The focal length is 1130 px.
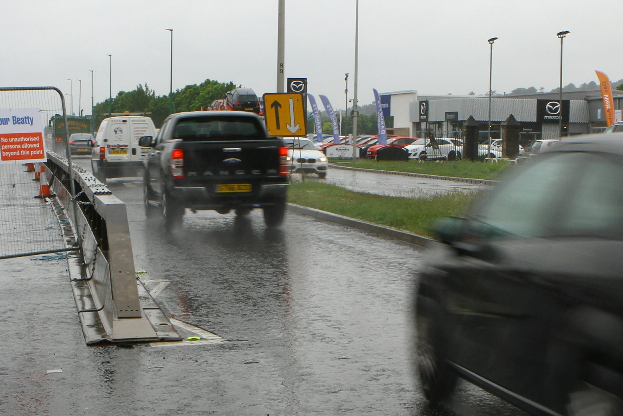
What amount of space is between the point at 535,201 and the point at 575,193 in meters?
0.37

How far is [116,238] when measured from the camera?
31.0ft

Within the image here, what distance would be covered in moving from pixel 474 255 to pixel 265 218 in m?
13.6

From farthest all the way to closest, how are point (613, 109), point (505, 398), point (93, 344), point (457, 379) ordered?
point (613, 109) > point (93, 344) > point (457, 379) > point (505, 398)

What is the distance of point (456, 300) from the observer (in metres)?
6.01

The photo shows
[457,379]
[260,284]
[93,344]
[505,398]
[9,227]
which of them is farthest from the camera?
[9,227]

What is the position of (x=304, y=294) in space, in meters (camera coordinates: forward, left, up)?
(11.51, 0.07, -0.88)

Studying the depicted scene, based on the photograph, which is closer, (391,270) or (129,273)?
(129,273)

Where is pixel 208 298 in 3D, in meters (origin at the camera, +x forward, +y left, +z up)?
(11.28, 1.03, -0.90)

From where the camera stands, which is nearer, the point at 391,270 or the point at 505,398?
the point at 505,398

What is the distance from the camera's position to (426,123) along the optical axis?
247 ft

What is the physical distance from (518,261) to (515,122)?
185 feet

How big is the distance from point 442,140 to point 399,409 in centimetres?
6783

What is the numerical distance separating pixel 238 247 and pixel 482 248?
10620mm

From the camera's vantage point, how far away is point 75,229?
52.4ft

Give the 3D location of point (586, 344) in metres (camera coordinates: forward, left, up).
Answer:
(4.67, -1.14, -0.56)

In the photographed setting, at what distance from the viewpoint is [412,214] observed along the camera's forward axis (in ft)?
64.0

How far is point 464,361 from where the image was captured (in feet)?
19.3

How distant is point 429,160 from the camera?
205ft

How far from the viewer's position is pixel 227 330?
940cm

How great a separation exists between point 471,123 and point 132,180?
77.8 feet

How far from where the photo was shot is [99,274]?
11.0 m
